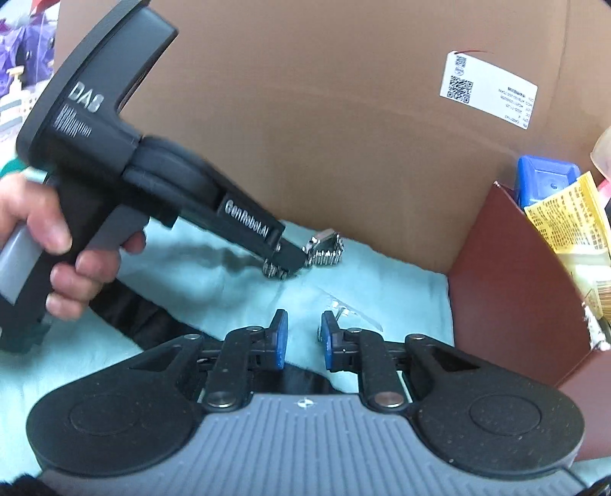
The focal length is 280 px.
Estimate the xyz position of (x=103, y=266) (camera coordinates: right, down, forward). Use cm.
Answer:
(-10.8, 0.5, 12.0)

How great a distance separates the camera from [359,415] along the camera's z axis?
0.184 feet

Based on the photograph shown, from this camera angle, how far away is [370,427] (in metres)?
0.052

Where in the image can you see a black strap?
(145, 324)

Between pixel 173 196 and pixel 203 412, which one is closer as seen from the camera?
pixel 203 412

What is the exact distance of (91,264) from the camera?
0.113m

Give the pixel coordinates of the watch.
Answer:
(327,250)

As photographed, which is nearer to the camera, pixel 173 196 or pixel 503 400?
pixel 503 400

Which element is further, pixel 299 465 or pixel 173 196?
pixel 173 196

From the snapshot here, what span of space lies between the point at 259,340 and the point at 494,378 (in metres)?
0.078

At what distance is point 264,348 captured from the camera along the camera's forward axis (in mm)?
94

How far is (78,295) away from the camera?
114 mm

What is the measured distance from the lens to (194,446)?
44mm

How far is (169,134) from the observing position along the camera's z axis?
0.778ft

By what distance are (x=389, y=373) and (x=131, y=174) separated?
123 mm

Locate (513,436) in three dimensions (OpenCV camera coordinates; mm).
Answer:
(44, 38, 40)

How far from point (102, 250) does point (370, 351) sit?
0.445 ft

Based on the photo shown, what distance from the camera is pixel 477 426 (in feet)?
0.151

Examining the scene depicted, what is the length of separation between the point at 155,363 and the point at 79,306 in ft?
0.308
